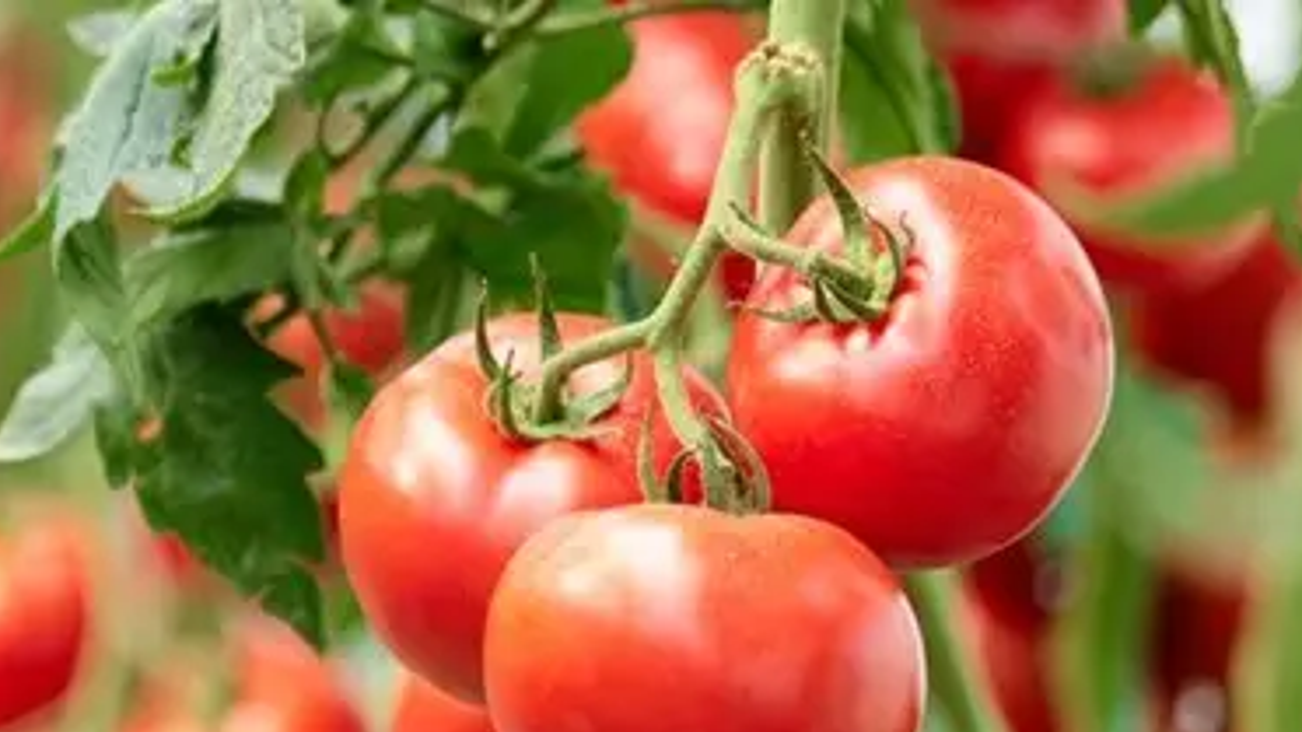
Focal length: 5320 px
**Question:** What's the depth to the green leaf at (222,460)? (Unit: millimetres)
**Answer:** I'd say 1013 millimetres.

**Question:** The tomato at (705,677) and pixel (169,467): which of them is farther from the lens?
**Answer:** Pixel (169,467), it's more distant.

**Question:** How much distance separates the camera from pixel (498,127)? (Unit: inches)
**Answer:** Depth: 41.1 inches.

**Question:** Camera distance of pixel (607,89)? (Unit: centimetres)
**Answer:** 103.9 centimetres or so.

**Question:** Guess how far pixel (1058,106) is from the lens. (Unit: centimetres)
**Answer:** 120.2 centimetres from the camera.

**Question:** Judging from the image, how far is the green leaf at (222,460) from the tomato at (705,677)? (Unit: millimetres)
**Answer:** Estimated: 188 millimetres.

